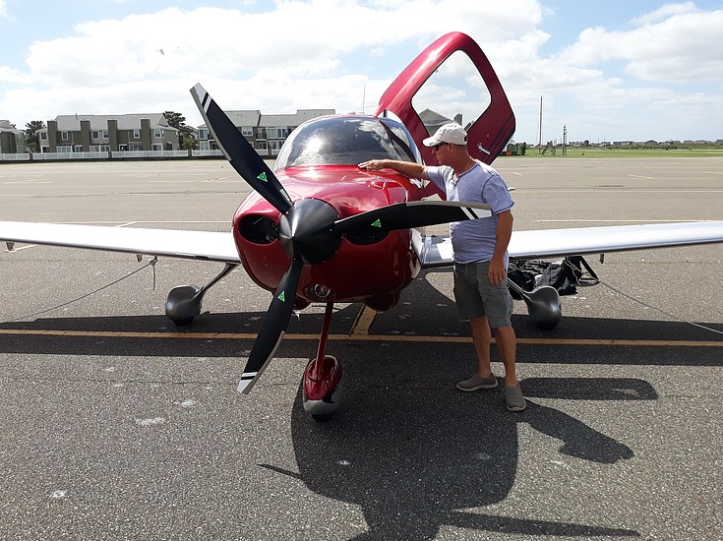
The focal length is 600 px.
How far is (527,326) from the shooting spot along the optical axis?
5.78 metres

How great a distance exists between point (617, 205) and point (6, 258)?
14.2 m

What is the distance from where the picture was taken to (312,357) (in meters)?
4.98

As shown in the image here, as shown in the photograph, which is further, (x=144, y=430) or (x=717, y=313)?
(x=717, y=313)

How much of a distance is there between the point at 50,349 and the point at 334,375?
9.32ft

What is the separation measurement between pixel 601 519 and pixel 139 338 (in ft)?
13.7

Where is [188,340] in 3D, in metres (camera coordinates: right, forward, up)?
(-1.57, 5.43, -0.64)

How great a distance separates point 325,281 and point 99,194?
20866mm

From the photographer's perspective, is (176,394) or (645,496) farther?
(176,394)

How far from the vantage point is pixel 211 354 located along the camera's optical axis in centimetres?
506

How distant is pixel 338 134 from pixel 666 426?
121 inches

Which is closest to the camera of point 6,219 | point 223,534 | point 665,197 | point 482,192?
point 223,534

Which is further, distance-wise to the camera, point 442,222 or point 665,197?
point 665,197

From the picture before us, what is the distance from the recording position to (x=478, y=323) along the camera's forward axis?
14.1 feet

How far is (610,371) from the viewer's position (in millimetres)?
4592

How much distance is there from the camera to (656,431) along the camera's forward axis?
364 cm

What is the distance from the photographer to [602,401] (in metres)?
4.07

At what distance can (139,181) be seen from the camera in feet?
97.0

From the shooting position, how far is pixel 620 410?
12.9ft

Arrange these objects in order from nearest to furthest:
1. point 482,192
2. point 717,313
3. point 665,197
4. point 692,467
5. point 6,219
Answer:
point 692,467
point 482,192
point 717,313
point 6,219
point 665,197

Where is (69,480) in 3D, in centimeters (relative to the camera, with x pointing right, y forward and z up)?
(-154, 316, -110)

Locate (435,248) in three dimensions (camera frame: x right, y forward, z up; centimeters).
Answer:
(64, 515, 19)

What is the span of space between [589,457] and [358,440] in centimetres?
132
